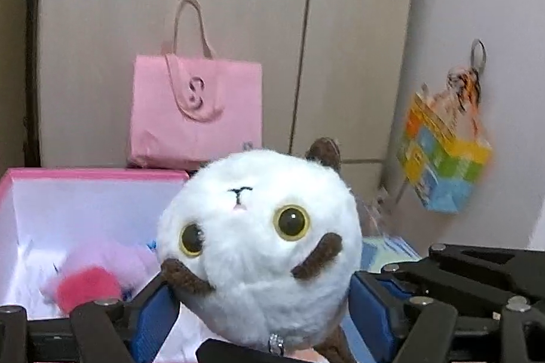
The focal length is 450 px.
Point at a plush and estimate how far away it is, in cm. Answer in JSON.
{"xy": [261, 237], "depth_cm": 13.1}
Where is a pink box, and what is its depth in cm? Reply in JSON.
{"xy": [39, 213], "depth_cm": 45.6}
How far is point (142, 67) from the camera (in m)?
1.017
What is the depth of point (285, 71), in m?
1.204
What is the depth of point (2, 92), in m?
1.128
